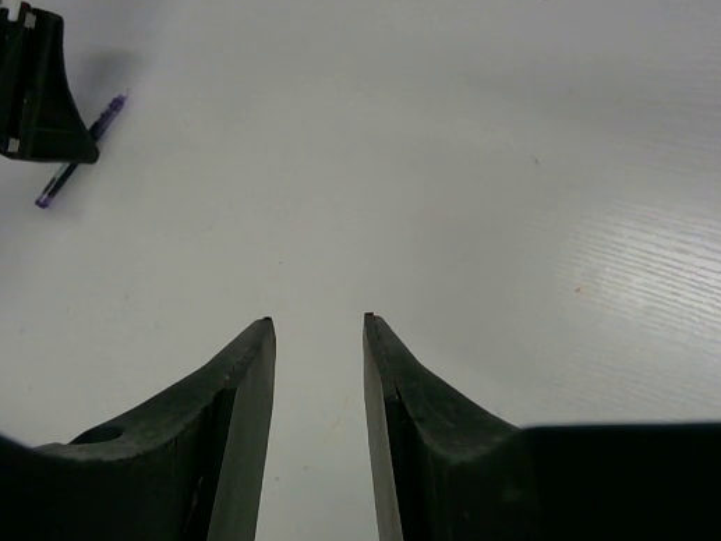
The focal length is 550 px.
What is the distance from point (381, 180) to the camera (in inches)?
13.24

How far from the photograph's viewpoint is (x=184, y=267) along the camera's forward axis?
14.77 inches

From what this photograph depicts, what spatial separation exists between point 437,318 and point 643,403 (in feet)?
0.345

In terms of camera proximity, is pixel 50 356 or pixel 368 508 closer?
pixel 368 508

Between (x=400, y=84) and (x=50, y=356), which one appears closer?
(x=400, y=84)

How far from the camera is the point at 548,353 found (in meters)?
0.278

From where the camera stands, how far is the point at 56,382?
0.391m

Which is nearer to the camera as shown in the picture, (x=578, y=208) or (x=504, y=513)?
(x=504, y=513)

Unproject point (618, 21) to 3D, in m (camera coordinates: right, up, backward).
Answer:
(0.144, 0.139, -0.307)

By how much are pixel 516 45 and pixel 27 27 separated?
0.305m

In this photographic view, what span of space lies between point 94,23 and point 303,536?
1.515ft

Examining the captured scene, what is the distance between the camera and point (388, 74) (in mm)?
354

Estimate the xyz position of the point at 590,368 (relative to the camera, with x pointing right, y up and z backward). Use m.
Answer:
(0.111, -0.047, -0.270)

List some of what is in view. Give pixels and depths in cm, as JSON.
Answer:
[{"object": "purple pen", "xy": [56, 187], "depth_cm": 43.9}]

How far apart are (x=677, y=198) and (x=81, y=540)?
296mm

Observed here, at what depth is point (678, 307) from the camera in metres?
0.263

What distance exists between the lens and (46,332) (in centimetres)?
40.7

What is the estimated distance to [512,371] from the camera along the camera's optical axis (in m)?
0.282
